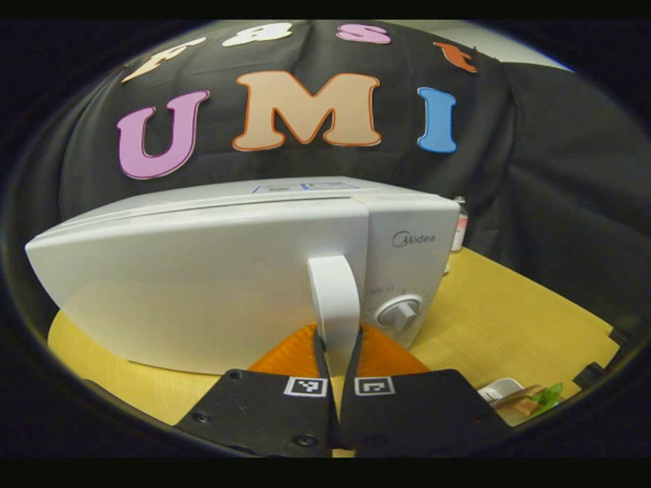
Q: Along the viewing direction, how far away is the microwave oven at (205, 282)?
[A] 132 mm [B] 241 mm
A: [A] 132 mm
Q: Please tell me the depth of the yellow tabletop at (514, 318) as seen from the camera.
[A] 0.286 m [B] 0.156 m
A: [A] 0.286 m
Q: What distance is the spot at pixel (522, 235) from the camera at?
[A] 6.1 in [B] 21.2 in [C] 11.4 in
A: [B] 21.2 in
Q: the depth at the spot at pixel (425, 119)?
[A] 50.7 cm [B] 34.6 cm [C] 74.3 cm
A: [A] 50.7 cm
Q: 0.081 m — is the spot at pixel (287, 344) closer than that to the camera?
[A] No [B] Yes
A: [A] No
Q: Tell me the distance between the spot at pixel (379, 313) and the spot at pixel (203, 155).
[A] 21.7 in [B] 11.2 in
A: [A] 21.7 in
